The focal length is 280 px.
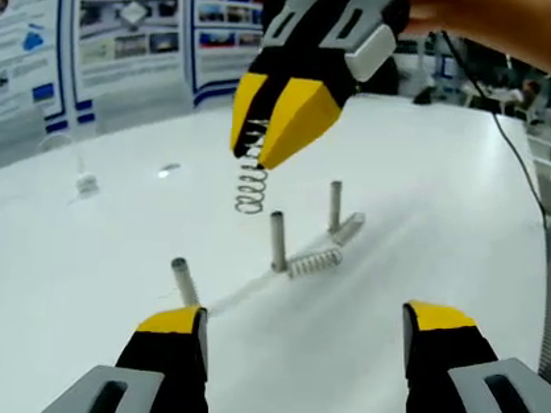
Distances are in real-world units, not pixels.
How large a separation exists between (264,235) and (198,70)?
2220mm

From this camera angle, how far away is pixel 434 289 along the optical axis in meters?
0.209

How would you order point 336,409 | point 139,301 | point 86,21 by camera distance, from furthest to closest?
point 86,21, point 139,301, point 336,409

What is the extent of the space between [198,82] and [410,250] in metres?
2.302

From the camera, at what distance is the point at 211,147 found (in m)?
0.623

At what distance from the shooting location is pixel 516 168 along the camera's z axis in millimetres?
442

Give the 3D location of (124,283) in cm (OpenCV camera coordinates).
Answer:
(-14.5, 7.6, 23.5)

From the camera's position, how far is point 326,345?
179mm

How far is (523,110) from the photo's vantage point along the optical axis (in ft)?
10.907

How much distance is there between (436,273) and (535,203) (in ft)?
0.932

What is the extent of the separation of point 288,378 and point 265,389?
17 millimetres

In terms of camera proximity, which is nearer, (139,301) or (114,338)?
(114,338)

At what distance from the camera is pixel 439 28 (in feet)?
0.565

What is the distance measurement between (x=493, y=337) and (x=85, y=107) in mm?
2245

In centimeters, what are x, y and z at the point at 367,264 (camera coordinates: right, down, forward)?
(8.5, 5.6, 25.1)

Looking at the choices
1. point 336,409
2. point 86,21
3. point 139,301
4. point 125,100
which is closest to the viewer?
point 336,409

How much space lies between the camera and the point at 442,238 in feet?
0.892

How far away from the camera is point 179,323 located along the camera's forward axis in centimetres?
9.0

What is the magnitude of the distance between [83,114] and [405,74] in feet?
8.540

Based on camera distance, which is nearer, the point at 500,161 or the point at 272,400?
the point at 272,400

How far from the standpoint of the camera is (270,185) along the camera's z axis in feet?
1.386

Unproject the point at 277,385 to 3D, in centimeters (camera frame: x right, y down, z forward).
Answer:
(-0.1, 11.5, 15.2)
